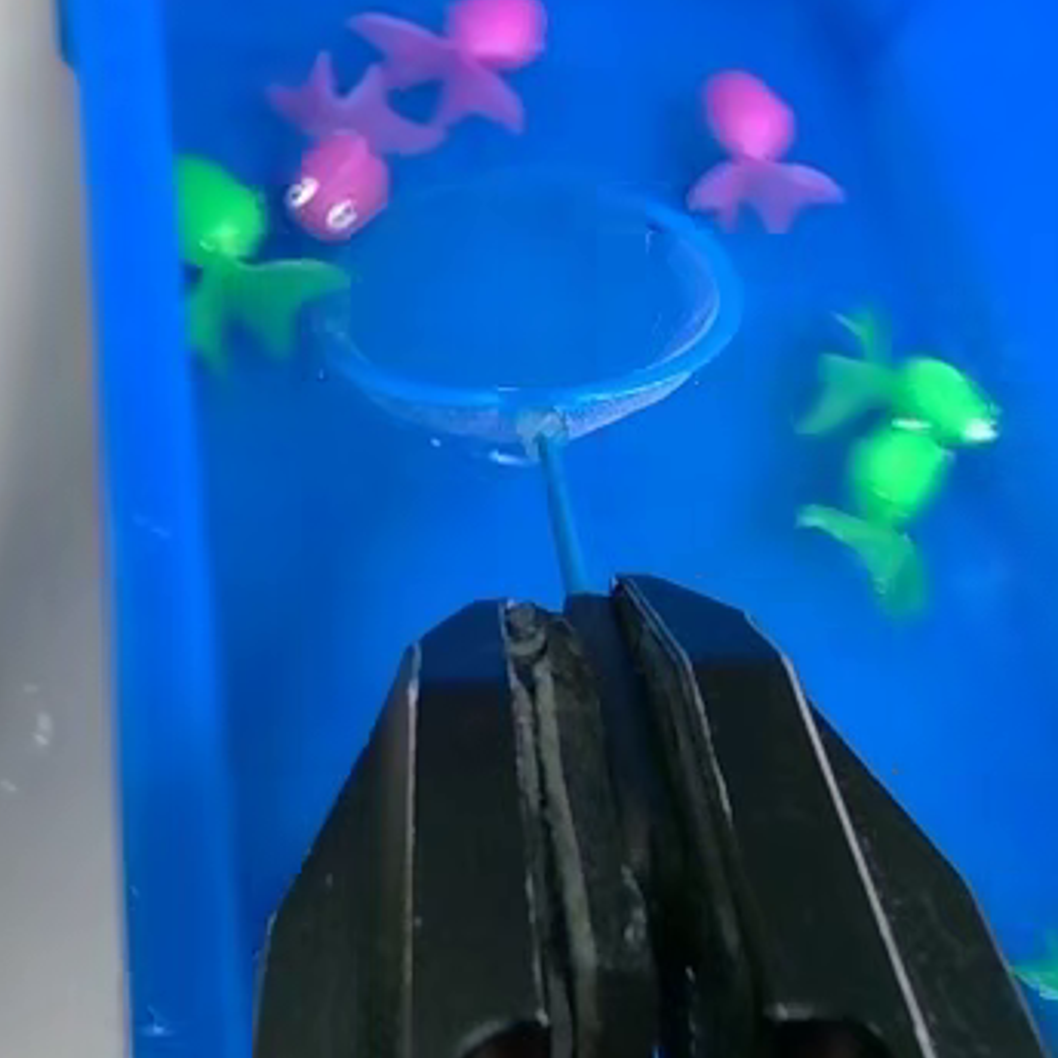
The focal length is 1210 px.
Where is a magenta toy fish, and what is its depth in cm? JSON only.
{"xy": [493, 29], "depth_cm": 23.0}
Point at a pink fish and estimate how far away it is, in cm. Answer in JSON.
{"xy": [748, 115], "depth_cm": 24.2}
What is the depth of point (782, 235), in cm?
24.6
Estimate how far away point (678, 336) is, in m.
0.215
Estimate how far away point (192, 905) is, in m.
0.109
